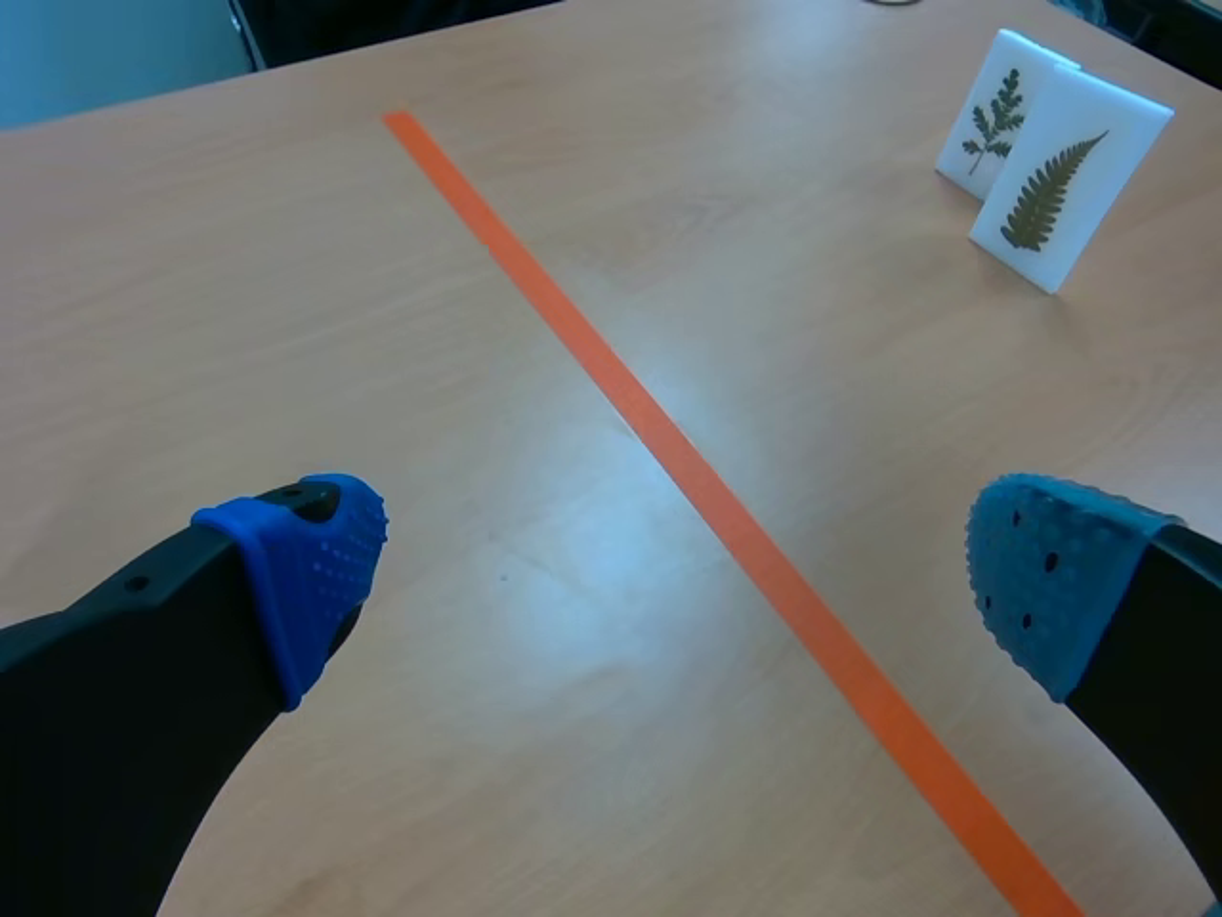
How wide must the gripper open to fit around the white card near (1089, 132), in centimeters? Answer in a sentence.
The white card near (1089, 132) is approximately 5.9 cm in width.
